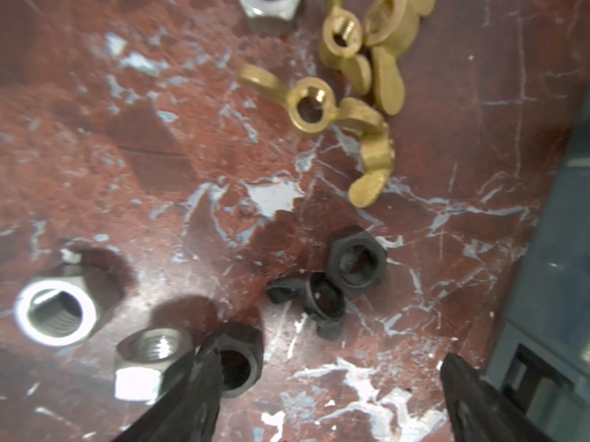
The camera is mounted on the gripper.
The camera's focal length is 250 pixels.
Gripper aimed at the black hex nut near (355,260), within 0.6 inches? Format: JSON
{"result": false}
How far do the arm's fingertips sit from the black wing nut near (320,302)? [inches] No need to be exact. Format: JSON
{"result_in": 1}
